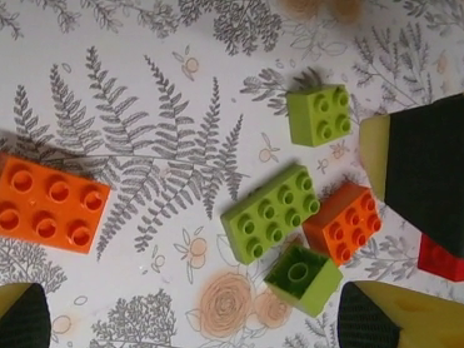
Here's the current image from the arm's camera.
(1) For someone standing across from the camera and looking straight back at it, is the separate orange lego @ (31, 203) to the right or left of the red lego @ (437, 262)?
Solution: Right
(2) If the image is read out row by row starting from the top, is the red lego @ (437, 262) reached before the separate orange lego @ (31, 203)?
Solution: No
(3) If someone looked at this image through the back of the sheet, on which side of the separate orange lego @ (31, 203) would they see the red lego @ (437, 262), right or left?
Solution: Left
